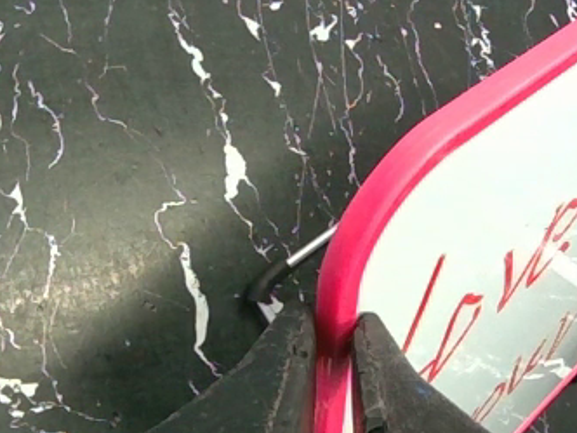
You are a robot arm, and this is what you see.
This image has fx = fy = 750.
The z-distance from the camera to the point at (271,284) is 36.8 cm.
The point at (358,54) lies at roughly 42.3 cm from the camera.
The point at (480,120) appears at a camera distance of 12.9 cm.
